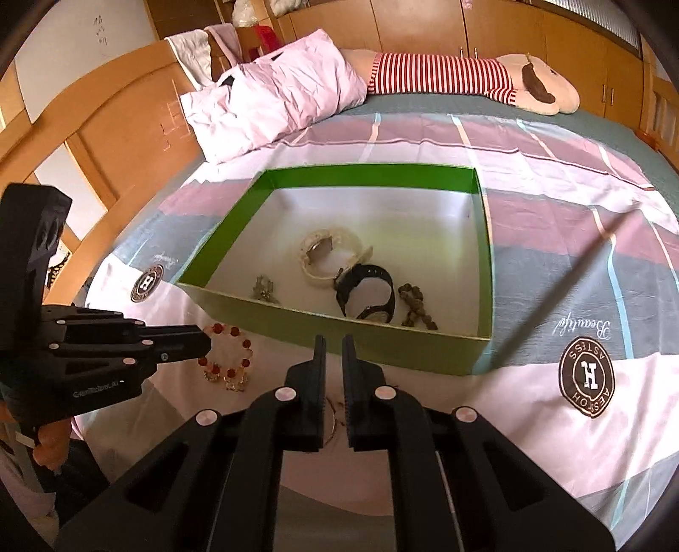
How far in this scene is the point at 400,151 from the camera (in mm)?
446

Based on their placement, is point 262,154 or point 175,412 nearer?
point 175,412

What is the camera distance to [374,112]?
64.1cm

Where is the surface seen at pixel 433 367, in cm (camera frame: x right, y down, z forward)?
(7.7, 7.2, 18.7)

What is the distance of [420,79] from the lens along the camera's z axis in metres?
0.699

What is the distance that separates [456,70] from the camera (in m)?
0.633

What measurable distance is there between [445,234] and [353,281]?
0.127m

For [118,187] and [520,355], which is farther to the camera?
[118,187]

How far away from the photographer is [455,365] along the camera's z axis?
0.172 metres

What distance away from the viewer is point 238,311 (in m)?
0.223

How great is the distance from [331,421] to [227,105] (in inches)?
31.40

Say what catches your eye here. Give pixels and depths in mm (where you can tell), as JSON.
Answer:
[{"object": "green box", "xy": [382, 346], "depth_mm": 181}, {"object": "brown bead bracelet", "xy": [418, 306]}, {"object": "pillow", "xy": [272, 102], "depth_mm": 566}, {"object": "striped plush toy", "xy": [467, 83], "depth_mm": 643}]

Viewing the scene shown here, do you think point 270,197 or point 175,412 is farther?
point 270,197

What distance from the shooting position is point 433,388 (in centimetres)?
18.7

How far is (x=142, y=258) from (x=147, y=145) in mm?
352

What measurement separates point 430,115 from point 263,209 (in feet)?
1.688

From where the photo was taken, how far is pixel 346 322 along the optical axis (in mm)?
166

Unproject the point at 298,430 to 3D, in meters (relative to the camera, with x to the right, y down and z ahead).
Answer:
(-0.011, 0.045, 0.067)
